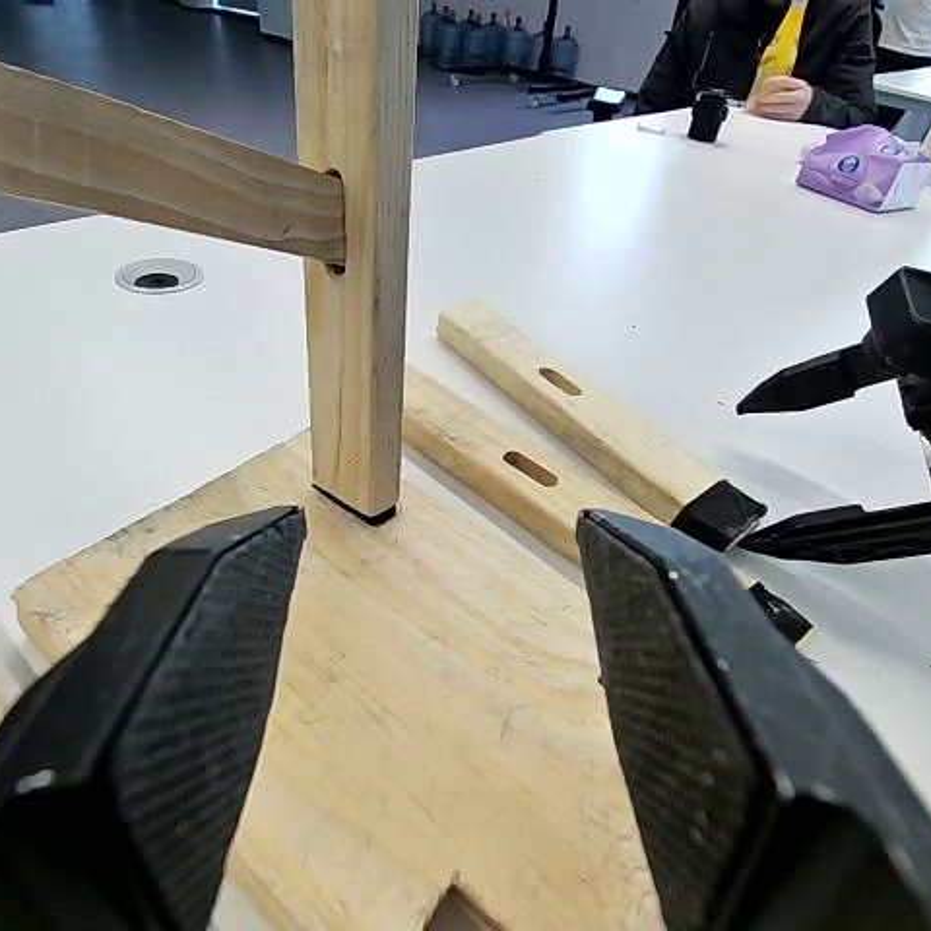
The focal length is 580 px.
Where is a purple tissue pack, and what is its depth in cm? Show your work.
Location: (862, 165)
Endpoints: (813, 147), (922, 186)
Apparent size = √((922 − 813)² + (186 − 147)²) = 116 px
Actual size ≈ 14.1 cm
Distance = focal length × actual size ÷ apparent size = 580 × 14.1 ÷ 116 = 70.5 cm
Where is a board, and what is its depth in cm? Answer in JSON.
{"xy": [439, 755], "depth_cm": 17.1}
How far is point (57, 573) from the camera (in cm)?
20.5
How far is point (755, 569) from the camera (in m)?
0.272
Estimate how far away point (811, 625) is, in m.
0.252
